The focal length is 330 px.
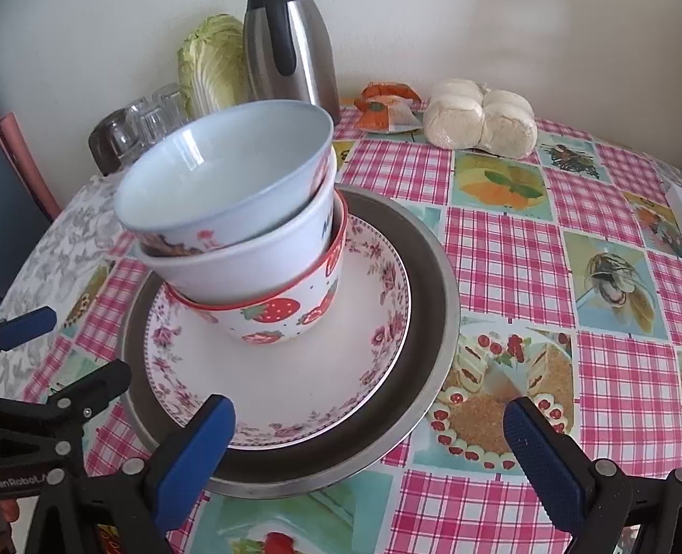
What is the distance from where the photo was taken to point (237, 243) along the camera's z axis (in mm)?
123

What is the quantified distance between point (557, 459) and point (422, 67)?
604mm

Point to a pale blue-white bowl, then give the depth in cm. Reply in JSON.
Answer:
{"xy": [224, 174], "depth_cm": 16.9}

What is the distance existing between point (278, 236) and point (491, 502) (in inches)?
7.66

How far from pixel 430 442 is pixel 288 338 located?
0.365ft

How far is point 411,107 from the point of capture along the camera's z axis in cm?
44.1

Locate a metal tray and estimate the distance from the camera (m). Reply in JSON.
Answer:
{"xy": [434, 310], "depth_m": 0.175}

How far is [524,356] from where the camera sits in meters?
0.21

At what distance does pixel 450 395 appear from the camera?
200 mm

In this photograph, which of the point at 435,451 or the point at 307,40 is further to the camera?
the point at 307,40

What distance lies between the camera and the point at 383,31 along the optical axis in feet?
1.46

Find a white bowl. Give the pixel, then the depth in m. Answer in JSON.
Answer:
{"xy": [255, 264], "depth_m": 0.131}

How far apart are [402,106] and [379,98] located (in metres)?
0.04

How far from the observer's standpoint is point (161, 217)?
14.1cm

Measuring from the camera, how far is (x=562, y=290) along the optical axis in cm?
23.5

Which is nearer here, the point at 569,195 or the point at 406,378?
the point at 406,378

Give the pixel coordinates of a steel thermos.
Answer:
[292,37]

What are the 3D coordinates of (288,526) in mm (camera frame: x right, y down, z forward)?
(-37, 153, 156)

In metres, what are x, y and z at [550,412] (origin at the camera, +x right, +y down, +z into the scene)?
(0.145, 0.092, 0.177)

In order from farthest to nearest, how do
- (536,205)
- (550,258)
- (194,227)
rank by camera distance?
1. (536,205)
2. (550,258)
3. (194,227)

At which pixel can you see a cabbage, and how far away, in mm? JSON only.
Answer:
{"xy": [213, 63], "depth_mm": 394}

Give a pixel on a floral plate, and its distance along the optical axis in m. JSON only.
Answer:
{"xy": [318, 379], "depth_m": 0.183}

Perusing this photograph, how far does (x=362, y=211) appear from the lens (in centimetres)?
24.3
